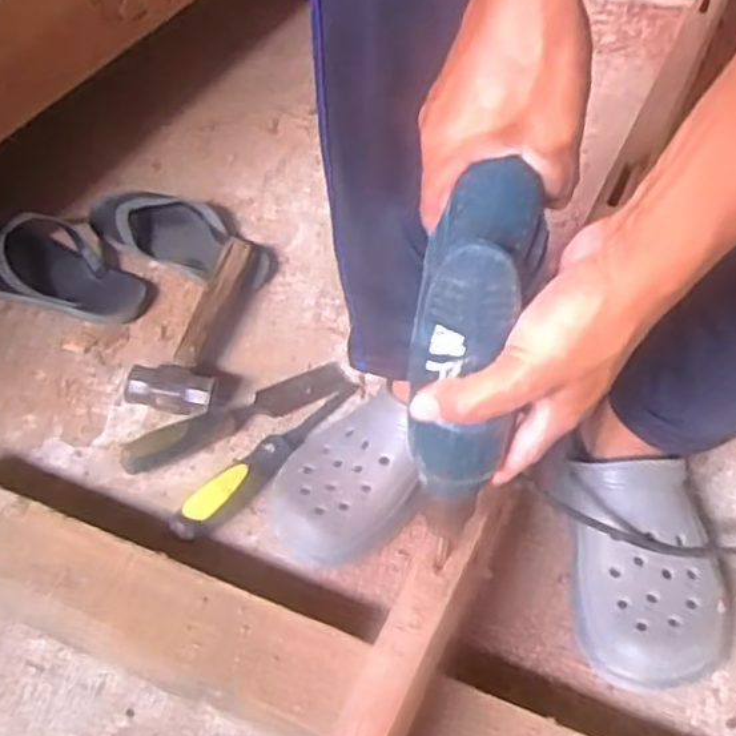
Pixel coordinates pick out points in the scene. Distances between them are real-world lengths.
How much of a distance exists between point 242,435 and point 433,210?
0.427m

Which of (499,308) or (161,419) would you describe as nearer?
(499,308)

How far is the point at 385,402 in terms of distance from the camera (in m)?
0.723

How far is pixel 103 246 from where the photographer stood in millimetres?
968

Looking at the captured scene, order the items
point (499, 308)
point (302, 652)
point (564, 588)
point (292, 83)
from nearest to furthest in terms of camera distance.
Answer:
point (499, 308), point (302, 652), point (564, 588), point (292, 83)

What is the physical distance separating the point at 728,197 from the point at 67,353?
2.351 ft

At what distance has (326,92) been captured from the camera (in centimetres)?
54.6

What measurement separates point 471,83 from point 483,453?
0.595 ft

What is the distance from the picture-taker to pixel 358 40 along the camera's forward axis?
513mm

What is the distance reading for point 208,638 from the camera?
606 mm

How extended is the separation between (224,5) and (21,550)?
1006 millimetres

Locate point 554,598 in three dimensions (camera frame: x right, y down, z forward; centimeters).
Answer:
(15.4, 19.1, 68.3)

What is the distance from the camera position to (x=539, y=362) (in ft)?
1.229

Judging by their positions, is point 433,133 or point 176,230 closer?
point 433,133

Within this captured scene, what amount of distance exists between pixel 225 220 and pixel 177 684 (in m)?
0.592

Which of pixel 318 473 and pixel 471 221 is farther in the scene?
pixel 318 473

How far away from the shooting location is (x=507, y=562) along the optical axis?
2.307ft

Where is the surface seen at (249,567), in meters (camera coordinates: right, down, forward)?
(-0.100, 0.169, 0.680)

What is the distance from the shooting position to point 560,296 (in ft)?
1.225

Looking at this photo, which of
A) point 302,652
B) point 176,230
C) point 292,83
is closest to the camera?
point 302,652

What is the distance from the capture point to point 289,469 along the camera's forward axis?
0.724 m

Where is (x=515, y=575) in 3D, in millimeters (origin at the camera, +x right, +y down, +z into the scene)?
(124, 176, 694)

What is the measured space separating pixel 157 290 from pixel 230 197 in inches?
7.61
